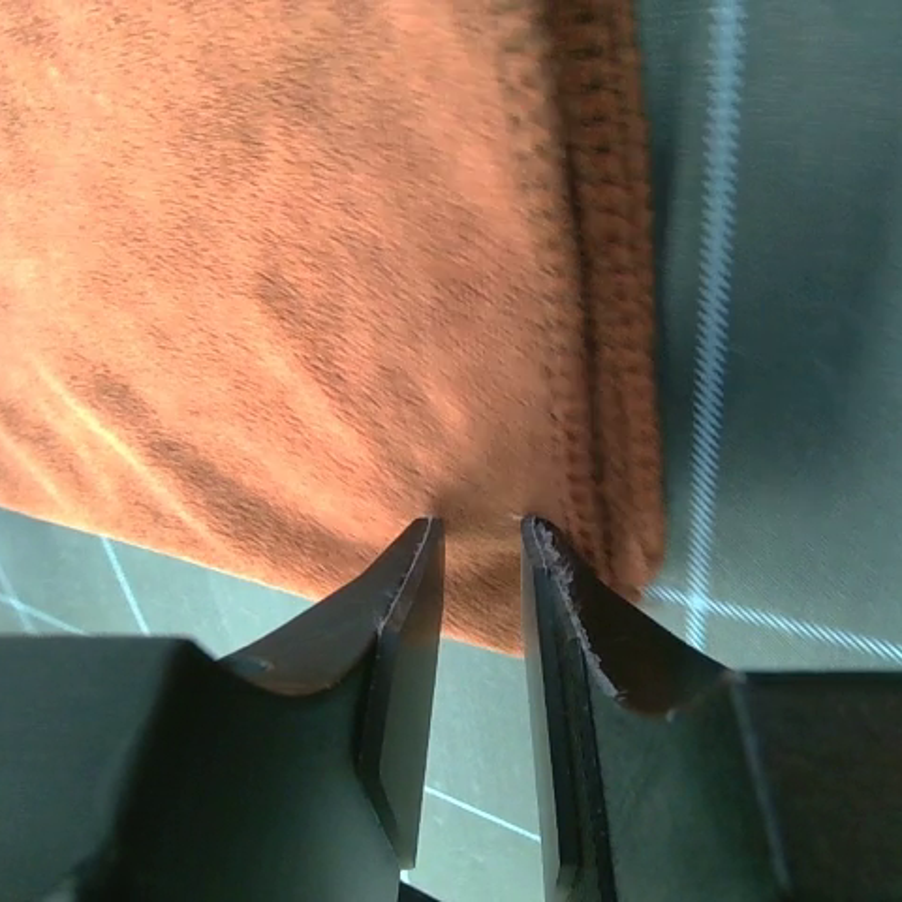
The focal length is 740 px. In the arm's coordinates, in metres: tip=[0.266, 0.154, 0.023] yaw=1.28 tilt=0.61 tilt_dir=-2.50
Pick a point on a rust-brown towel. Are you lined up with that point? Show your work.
Rust-brown towel: pixel (267, 280)
Spot straight below the gripper: (482, 535)
Offset right in the image: about -0.048 m
Offset up in the image: about 0.046 m
Image right, in the arm's axes = (cos(yaw), sin(yaw)) = (cos(1.28), sin(1.28)) = (0.287, 0.958)
Image up, in the arm's axes = (-sin(yaw), cos(yaw)) = (-0.958, 0.287)
Move = offset right * image right + offset up * image up = -0.048 * (0.287, 0.958) + 0.046 * (-0.958, 0.287) = (-0.058, -0.033) m
Goal = tip + move = (0.266, 0.154) + (-0.058, -0.033) = (0.208, 0.121) m
Distance to move = sqrt((-0.058)^2 + (-0.033)^2) = 0.067 m
Lined up (within 0.02 m)? 0.067 >= 0.02, so no
